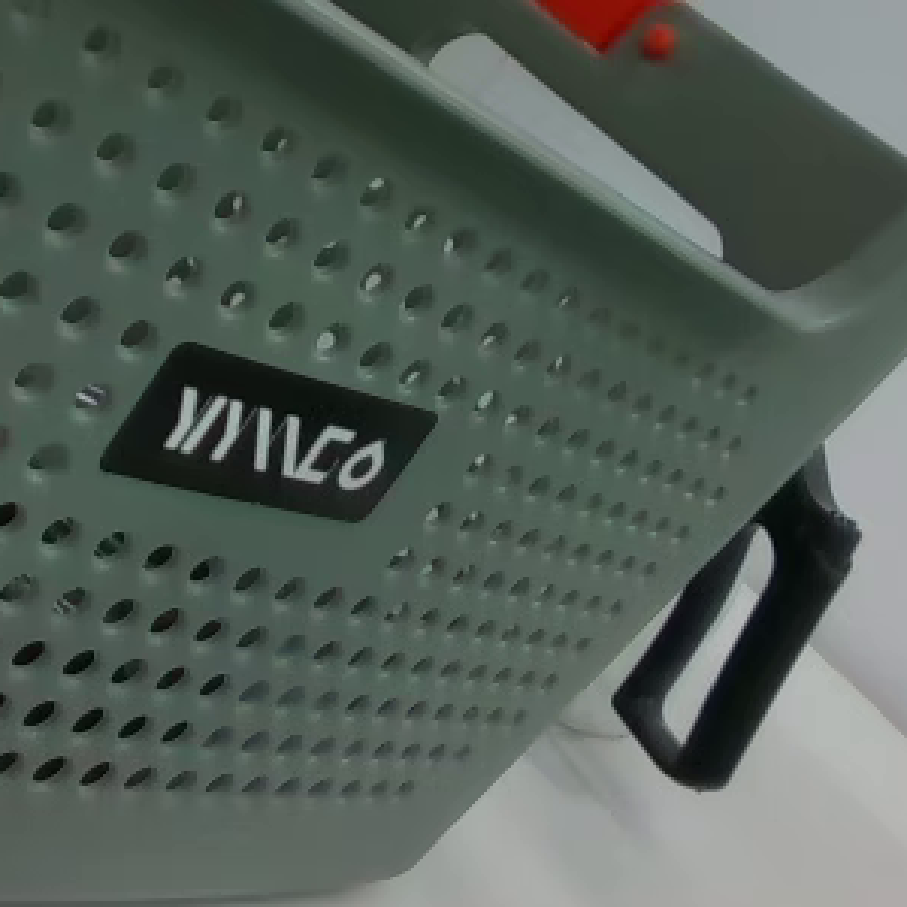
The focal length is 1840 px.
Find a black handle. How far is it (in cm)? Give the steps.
Pixel: (817, 539)
Edge pixels: (657, 762), (826, 469)
Apparent size = sqrt((826 - 657)**2 + (762 - 469)**2) = 338 px
Actual size ~ 9.9 cm
Distance = focal length * actual size / apparent size = 1840 * 9.9 / 338 = 53.9 cm
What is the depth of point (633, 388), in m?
0.30
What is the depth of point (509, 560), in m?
0.32
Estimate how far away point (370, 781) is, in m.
0.34
